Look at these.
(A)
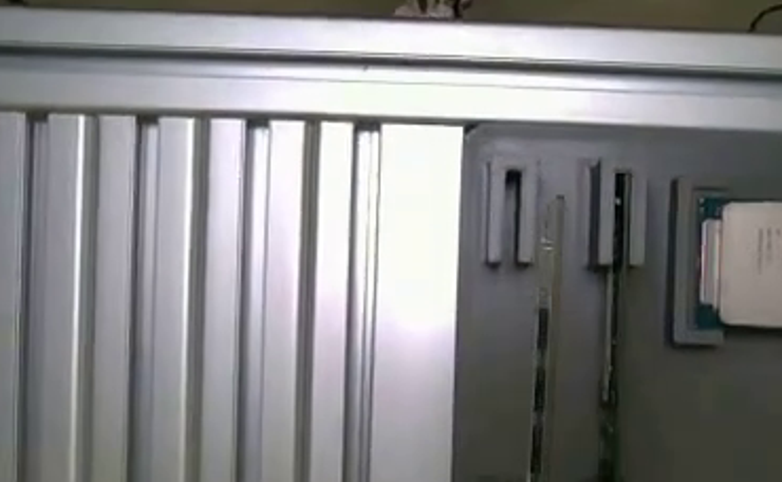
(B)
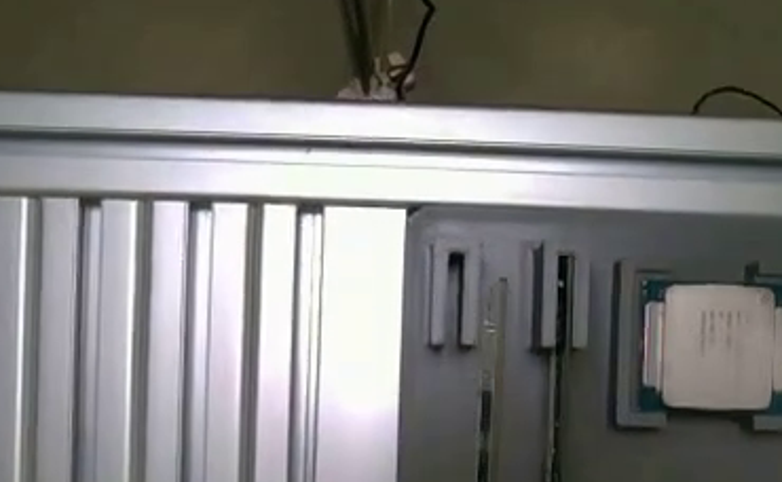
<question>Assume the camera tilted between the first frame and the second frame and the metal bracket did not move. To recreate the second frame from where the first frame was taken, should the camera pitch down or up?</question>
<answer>Up.</answer>
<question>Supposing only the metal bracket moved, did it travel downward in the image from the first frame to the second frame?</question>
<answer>Yes.</answer>
